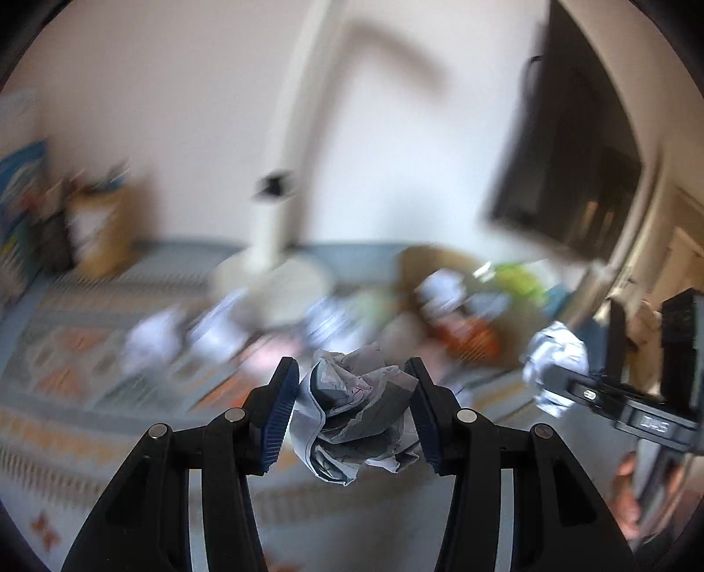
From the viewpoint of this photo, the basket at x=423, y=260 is 0.427 meters away.
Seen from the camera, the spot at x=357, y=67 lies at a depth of 0.287 meters.
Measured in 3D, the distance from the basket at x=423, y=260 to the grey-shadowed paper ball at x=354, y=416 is 0.367 meters.
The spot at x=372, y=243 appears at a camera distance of 0.495 meters.
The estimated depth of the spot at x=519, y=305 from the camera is 0.390 meters.
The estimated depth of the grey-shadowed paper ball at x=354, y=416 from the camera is 0.094 meters.
